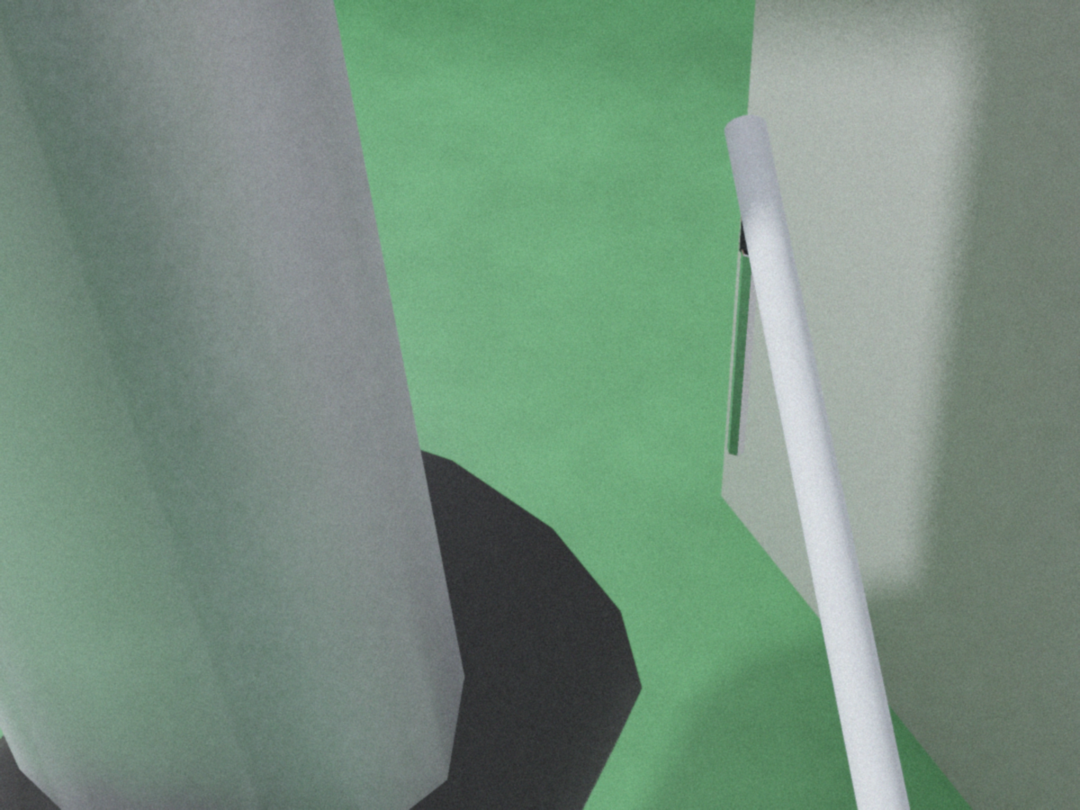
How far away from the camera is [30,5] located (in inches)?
9.21

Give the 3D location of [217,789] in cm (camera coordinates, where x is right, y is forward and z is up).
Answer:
(-5.3, 33.8, -6.4)

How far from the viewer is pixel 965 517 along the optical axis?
1.798 feet

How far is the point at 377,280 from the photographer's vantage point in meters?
0.31

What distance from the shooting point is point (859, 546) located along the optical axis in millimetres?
613

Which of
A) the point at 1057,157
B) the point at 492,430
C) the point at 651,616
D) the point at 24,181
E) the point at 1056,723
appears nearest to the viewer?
the point at 24,181

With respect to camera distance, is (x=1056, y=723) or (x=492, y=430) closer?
(x=1056, y=723)

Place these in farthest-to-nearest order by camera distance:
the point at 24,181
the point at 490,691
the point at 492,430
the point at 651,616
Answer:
1. the point at 492,430
2. the point at 651,616
3. the point at 490,691
4. the point at 24,181

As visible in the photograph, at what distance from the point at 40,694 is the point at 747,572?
1.233 feet

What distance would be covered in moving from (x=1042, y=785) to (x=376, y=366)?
319 millimetres

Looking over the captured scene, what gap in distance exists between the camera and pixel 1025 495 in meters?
0.52

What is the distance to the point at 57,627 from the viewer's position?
0.31 metres

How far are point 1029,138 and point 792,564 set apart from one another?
0.23 m

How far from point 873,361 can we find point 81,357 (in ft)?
1.08

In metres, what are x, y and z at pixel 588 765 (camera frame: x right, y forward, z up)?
(0.010, 0.415, -0.073)

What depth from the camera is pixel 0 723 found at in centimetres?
35.8

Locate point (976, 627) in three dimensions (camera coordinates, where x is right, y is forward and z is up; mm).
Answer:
(121, 565, -62)

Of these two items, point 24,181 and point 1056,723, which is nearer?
point 24,181

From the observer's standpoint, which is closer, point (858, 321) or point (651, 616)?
point (858, 321)

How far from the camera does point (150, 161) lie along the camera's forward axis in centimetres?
25.5

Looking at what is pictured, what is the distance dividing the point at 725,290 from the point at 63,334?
518 mm

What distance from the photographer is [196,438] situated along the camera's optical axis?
28.6 centimetres

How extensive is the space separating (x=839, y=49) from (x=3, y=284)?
306mm
